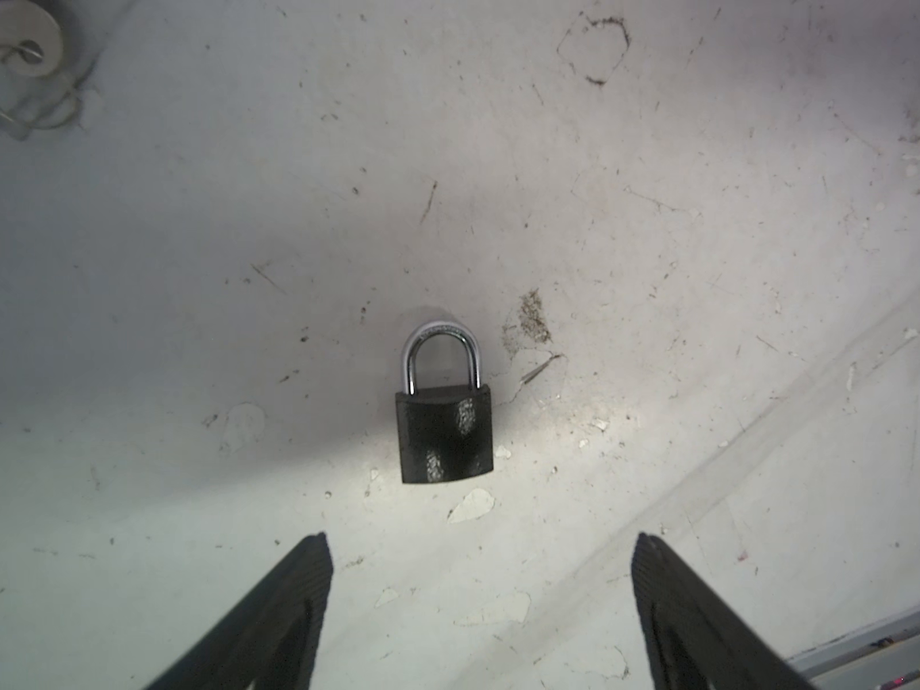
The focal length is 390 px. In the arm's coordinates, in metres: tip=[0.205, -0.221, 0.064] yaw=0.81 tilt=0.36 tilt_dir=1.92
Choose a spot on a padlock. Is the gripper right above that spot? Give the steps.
Padlock: pixel (443, 418)
Where the gripper would land: (463, 484)
Error right in the image ~ -0.007 m
Error up in the image ~ 0.023 m
Image right, in the arm's axes = (cos(yaw), sin(yaw)) = (cos(0.81), sin(0.81)) = (0.689, 0.724)
Image up, in the arm's axes = (-sin(yaw), cos(yaw)) = (-0.724, 0.689)
Move = error right * image right + error up * image up = -0.007 * (0.689, 0.724) + 0.023 * (-0.724, 0.689) = (-0.021, 0.011) m
Target = tip + move = (0.205, -0.221) + (-0.021, 0.011) = (0.184, -0.210) m
Distance to move = sqrt((-0.021)**2 + 0.011**2) = 0.024 m
Lined up (within 0.02 m)? 0.024 >= 0.02, so no
